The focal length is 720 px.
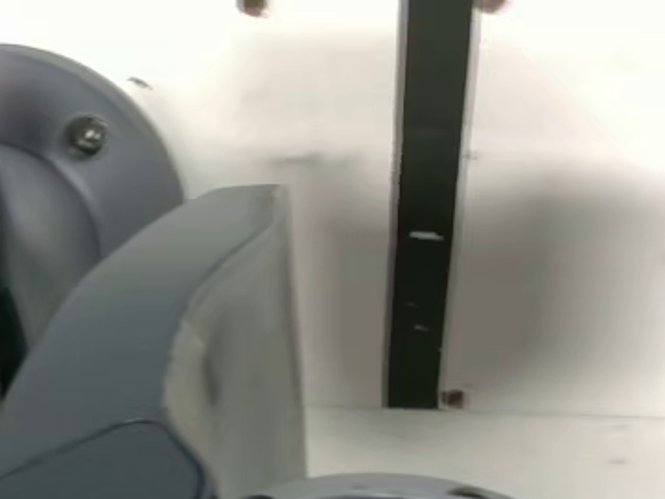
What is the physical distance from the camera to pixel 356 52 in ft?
0.67

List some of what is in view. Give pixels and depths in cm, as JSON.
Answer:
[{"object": "narrow black strip", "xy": [435, 186], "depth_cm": 22.1}]

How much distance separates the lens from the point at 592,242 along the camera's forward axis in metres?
0.23

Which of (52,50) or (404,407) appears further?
(404,407)

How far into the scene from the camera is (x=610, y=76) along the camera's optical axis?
20.6 centimetres

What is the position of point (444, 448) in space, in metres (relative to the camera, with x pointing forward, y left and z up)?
(0.267, -0.041, -0.073)

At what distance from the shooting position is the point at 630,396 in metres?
0.26

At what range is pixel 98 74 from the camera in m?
0.20

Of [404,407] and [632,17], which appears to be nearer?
[632,17]

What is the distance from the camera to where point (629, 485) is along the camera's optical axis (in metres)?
0.27

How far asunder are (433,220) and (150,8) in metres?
0.10

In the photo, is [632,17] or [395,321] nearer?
[632,17]

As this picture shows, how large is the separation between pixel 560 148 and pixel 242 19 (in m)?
0.10

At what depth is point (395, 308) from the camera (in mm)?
241

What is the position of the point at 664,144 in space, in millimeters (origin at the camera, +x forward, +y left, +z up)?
(215, -96, 30)

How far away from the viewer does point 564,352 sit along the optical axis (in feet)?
0.81

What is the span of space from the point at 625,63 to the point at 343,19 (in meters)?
0.08
